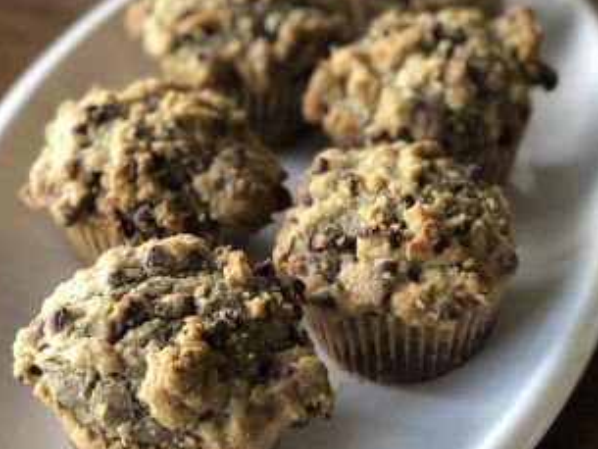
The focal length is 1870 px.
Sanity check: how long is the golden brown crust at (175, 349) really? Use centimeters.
8.4 cm
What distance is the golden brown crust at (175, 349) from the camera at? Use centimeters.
50.2 cm
